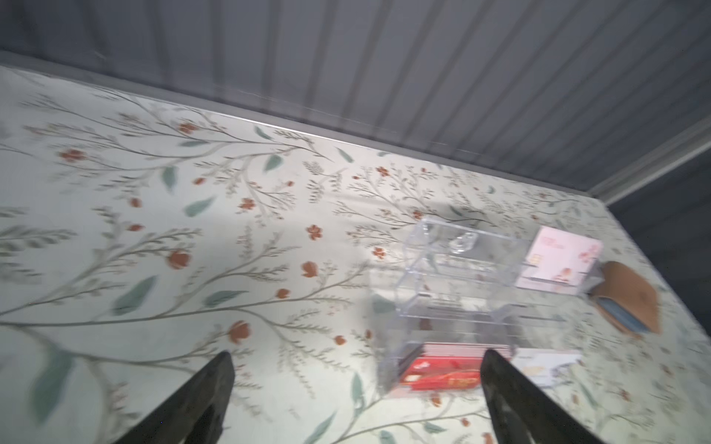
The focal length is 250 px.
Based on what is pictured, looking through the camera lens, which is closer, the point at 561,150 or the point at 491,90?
the point at 491,90

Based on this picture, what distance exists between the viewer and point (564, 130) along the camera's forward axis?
1.534 ft

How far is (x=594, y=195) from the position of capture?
64.7 cm

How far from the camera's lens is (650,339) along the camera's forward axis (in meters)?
0.385

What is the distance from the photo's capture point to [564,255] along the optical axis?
0.228m

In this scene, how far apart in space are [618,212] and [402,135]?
615 mm

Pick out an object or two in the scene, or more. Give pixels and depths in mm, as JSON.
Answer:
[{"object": "credit cards", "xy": [616, 317], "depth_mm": 368}]

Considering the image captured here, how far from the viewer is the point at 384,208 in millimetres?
318

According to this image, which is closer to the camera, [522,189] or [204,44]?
[204,44]

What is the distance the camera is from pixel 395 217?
317mm

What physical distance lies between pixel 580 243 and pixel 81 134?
0.463 m

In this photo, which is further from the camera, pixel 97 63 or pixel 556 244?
pixel 97 63

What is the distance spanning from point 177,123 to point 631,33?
23.10 inches

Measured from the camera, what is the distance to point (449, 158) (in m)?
0.484

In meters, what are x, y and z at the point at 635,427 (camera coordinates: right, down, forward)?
(0.318, 0.218, 0.282)

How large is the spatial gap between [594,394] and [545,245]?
212 millimetres

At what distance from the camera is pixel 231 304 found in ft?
0.649

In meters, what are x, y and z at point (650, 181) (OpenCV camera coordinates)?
(0.681, -0.089, 0.573)
